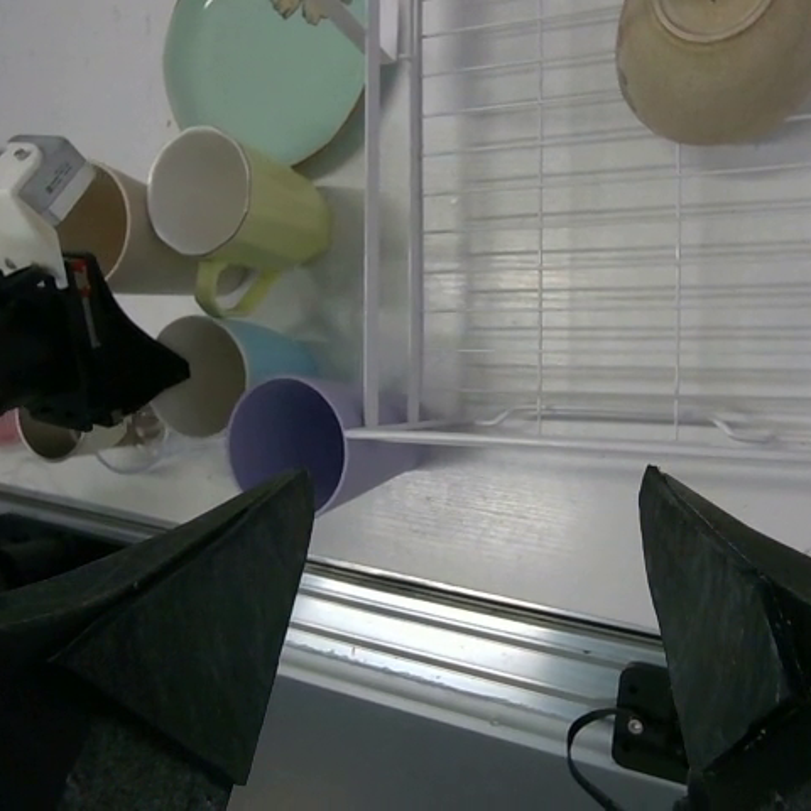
does the gripper's pointing line pass within 0.05 metres of the rounded tan cup at pixel (713, 71)
Return a boolean.
=> false
Should the TCP slide left or right to align with the smooth blue cup at pixel (234, 355)?
=> left
How far should the end effector advance along its axis to be level with the smooth blue cup at pixel (234, 355)? Use metres. Round it.
=> 0.24
How far forward, along the gripper's axis, is the rounded tan cup at pixel (713, 71) from the tips of the jaws? Use metres. Round it.
=> 0.26
